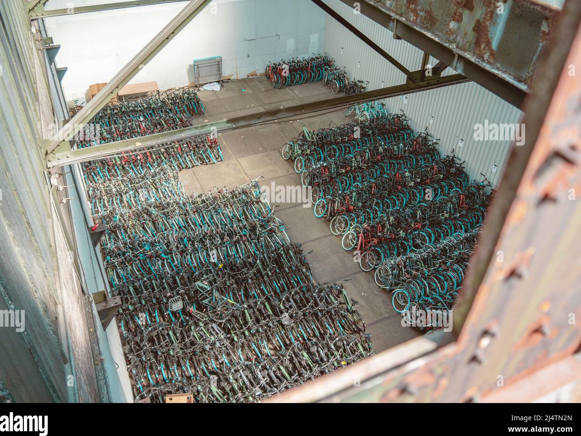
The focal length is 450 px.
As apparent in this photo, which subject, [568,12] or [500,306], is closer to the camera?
[568,12]

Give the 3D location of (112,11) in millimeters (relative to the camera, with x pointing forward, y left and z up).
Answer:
(17388, 6878, 7966)

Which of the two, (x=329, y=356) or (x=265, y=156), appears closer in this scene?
(x=329, y=356)

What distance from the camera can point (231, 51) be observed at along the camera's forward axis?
2017 cm

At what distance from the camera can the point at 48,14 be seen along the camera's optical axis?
10.5m

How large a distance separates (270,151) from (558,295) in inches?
601

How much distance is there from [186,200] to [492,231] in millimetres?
12365

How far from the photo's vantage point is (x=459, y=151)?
14.4 meters

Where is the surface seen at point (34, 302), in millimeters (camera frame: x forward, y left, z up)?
(2731, 1554, -510)

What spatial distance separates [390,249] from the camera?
11.6 m

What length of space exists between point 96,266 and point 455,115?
36.9ft

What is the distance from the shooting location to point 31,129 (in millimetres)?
5541

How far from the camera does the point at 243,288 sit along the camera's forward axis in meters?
10.4

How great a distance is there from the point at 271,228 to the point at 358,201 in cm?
271

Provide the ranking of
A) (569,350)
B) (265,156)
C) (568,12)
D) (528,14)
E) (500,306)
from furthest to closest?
(265,156), (528,14), (569,350), (500,306), (568,12)

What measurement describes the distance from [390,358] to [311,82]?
67.7ft

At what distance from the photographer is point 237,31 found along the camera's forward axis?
1986 cm

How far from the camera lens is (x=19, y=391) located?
205 cm

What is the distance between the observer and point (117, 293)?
32.5ft

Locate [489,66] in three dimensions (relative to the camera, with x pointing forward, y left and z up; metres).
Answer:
(3.34, -1.46, 1.11)

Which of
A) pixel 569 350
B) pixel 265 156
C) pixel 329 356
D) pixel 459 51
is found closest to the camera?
pixel 569 350

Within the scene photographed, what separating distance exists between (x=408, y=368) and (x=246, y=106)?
18.5 metres

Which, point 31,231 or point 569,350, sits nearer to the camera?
point 569,350
